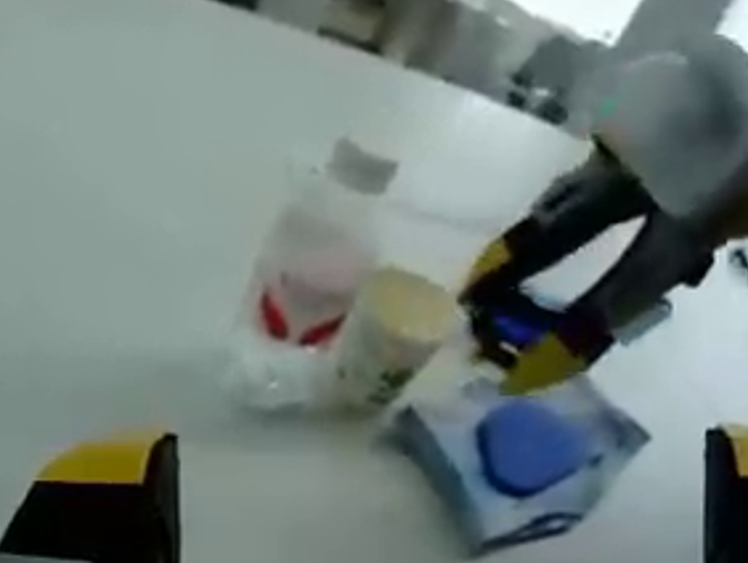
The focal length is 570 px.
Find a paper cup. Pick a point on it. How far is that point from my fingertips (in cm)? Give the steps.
Where the fingertips would meet: at (408, 419), depth ≈ 12.4 cm
Paper cup: at (404, 314), depth ≈ 33.8 cm
Forward = object depth − fingertip depth = 33.8 − 12.4 = 21.4 cm
Right of the fingertips ≈ -0.7 cm
Down from the fingertips ≈ 1.8 cm
Straight-line distance = √(forward² + right² + down²) = √(21.4² + (-0.7)² + 1.8²) = 21.5 cm
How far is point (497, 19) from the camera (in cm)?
335.3
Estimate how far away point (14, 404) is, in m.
0.225
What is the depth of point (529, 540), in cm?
31.5
